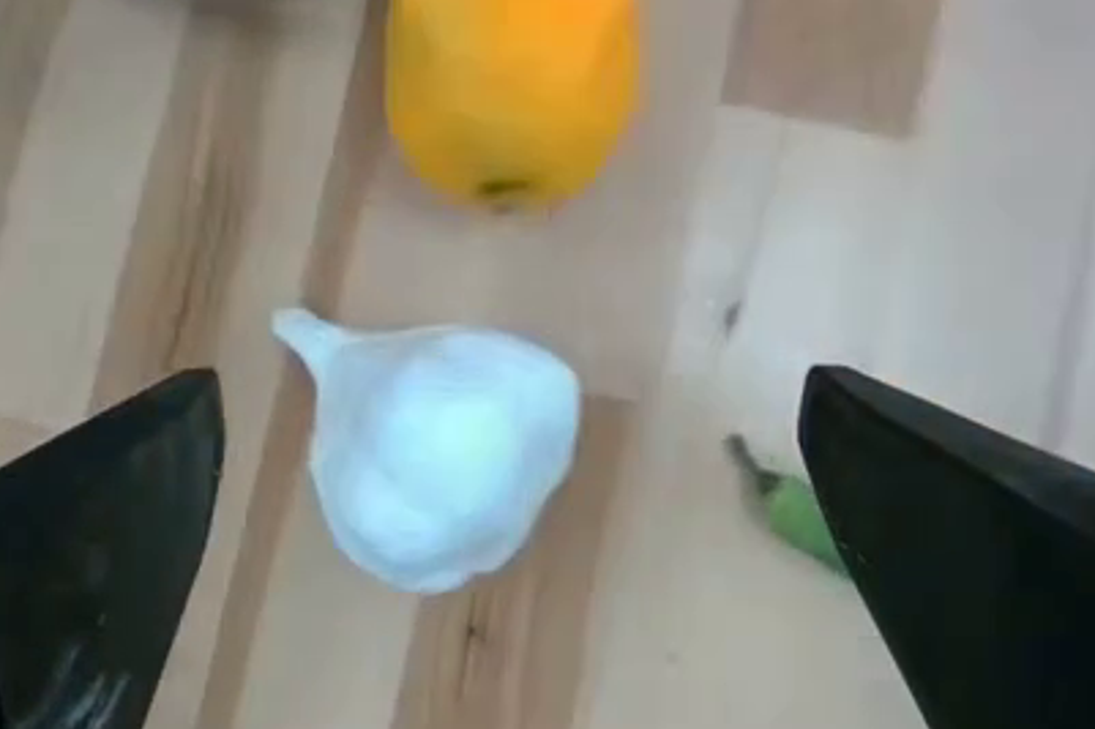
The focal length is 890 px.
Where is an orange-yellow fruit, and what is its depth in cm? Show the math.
Location: (514, 4)
Edge pixels: (389, 30), (634, 30)
Span in the image = 634 - 389 = 245 px
Actual span ≈ 4.7 cm
Distance = focal length × actual span / span in the image = 890 × 4.7 / 245 = 17.1 cm
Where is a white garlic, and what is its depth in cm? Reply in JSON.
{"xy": [449, 399], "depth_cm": 15.5}
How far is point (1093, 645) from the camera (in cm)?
6.6
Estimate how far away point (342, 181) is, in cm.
21.3
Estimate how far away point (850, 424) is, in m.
0.096
